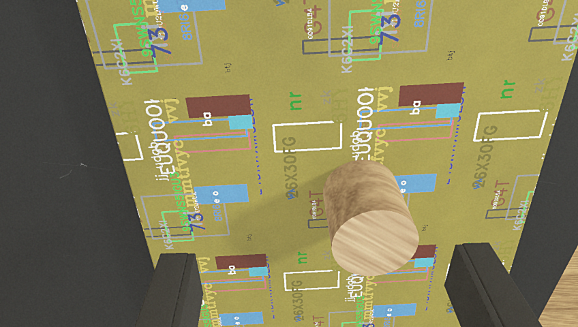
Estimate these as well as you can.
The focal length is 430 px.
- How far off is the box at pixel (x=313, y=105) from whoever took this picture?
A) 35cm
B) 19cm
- B)
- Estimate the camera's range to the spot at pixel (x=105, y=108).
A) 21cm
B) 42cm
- A)
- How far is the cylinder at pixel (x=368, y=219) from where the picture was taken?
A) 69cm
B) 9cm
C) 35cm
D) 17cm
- D)
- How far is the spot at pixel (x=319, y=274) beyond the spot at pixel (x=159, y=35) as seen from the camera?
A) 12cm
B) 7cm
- B)
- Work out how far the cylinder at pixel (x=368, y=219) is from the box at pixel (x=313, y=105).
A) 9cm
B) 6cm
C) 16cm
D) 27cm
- B)
